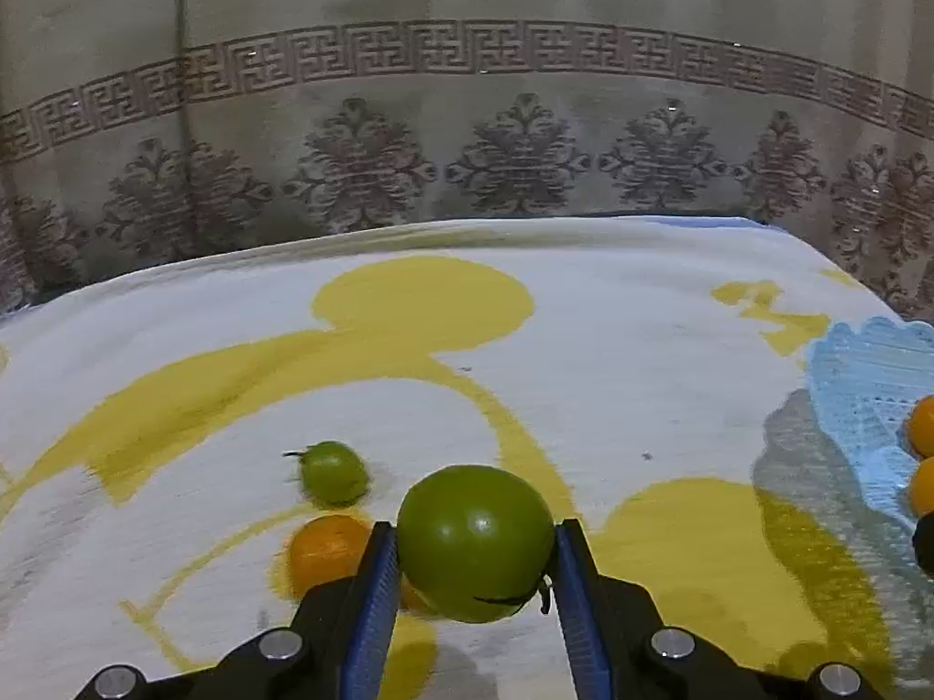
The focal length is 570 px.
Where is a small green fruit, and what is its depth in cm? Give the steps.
Position in the image: (333, 472)
Opposite edges: (301, 489), (362, 458)
Apparent size = sqrt((362 - 301)^2 + (489 - 458)^2) = 68 px
True size: about 3.2 cm
Distance = focal length * true size / apparent size = 570 * 3.2 / 68 = 26.8 cm
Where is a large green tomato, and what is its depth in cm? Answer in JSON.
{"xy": [477, 541], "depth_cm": 10.9}
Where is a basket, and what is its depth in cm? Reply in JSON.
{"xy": [877, 357], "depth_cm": 27.7}
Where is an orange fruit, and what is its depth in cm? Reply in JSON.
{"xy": [325, 548], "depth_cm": 19.7}
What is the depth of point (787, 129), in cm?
52.3
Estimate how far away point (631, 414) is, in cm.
30.0
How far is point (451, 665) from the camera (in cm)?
19.6
